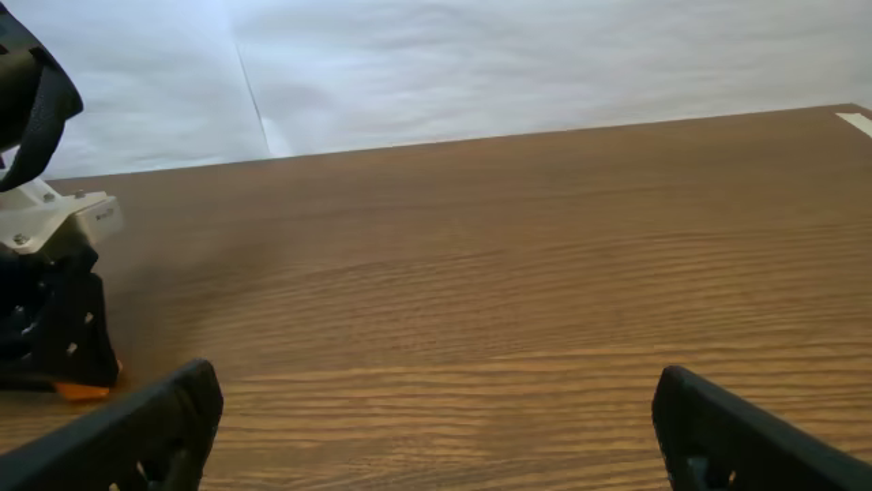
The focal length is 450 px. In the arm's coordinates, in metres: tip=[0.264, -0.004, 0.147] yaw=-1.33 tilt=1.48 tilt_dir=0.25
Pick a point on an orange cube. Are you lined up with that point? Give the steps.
Orange cube: pixel (82, 390)
Going straight down, the gripper lands: below the image
Gap right in the image ≈ -0.256 m
Gap up in the image ≈ 0.128 m
Image right, in the arm's axes = (cos(yaw), sin(yaw)) = (cos(-1.33), sin(-1.33)) = (0.238, -0.971)
Image up, in the arm's axes = (-sin(yaw), cos(yaw)) = (0.971, 0.238)
Move = gap right × image right + gap up × image up = -0.256 × (0.238, -0.971) + 0.128 × (0.971, 0.238) = (0.063, 0.279) m
Target = tip + move = (0.264, -0.004) + (0.063, 0.279) = (0.327, 0.275) m
Distance to move = √(0.063² + 0.279²) = 0.286 m
Lined up (within 0.02 m)? 0.286 ≥ 0.02, so no
